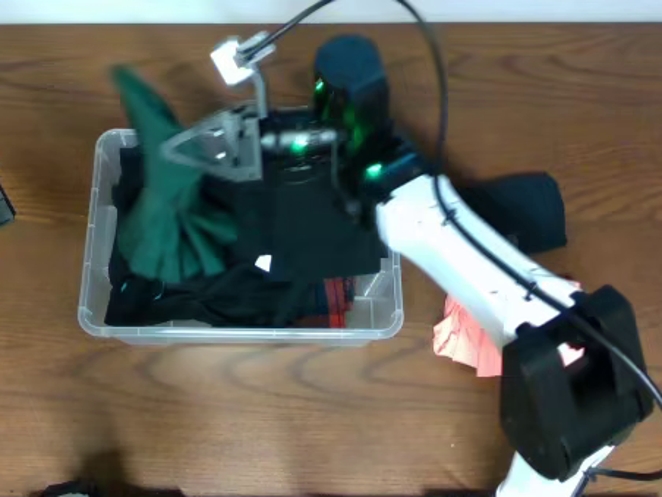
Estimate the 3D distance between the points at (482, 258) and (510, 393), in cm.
10.1
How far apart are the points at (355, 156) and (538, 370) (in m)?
0.265
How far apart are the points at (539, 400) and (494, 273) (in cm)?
9.9
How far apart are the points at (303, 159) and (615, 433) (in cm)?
35.2
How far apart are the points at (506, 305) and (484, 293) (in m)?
0.023
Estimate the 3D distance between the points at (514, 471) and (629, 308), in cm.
22.5
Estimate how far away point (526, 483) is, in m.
0.596
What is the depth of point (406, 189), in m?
0.576
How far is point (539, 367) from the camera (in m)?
0.440
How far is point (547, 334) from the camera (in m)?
0.449
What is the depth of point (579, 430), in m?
0.468
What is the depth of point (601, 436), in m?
0.472
